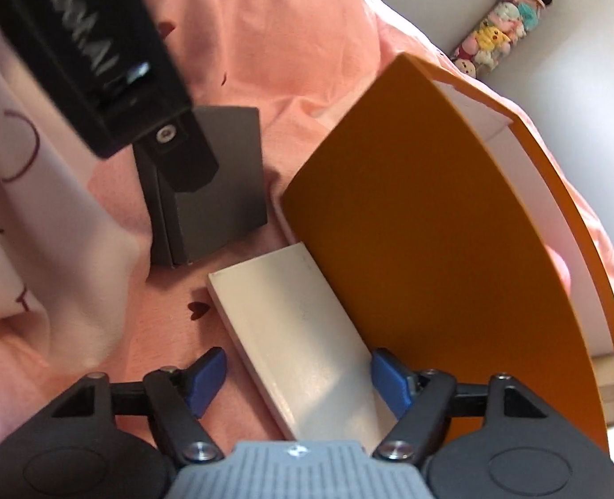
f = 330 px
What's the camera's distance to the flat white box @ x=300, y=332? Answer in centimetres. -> 15.6 centimetres.
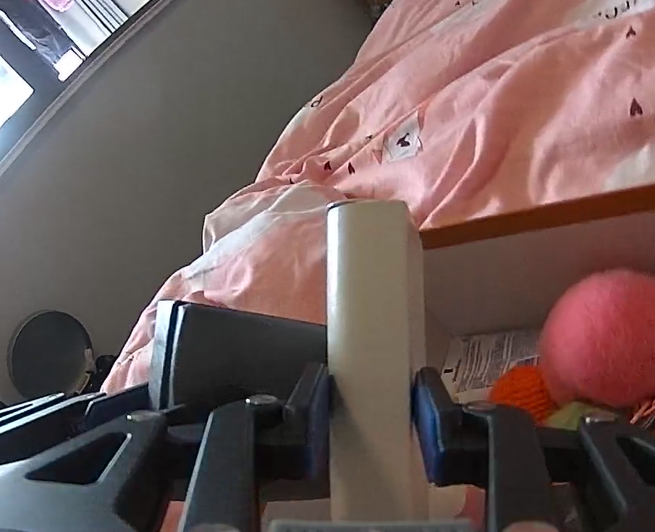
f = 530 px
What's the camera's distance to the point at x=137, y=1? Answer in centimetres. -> 269.0 centimetres.
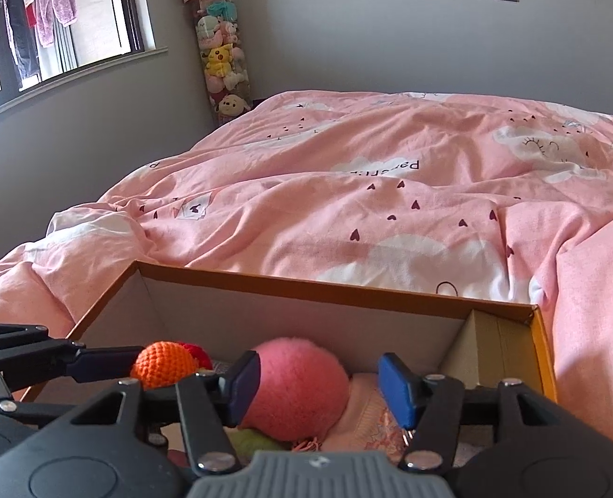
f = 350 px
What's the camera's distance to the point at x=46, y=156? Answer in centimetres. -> 114.8 centimetres.
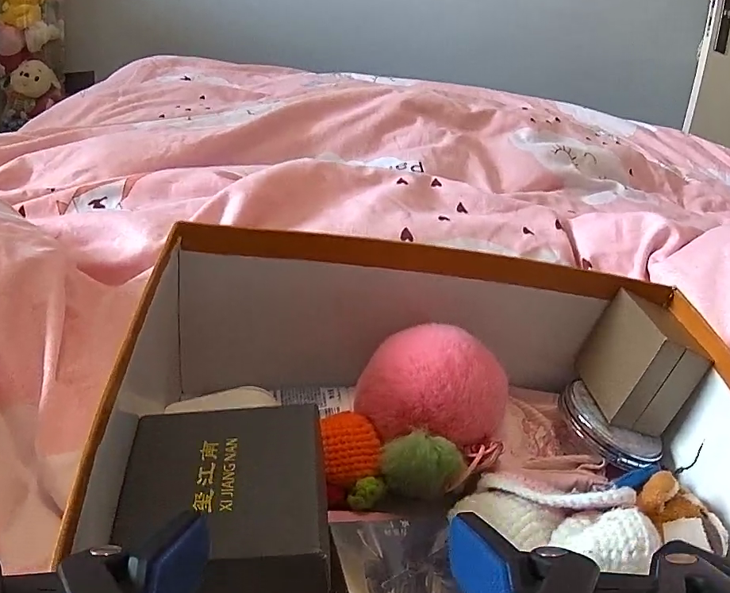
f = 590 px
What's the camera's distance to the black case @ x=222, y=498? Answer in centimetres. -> 18.7 centimetres.
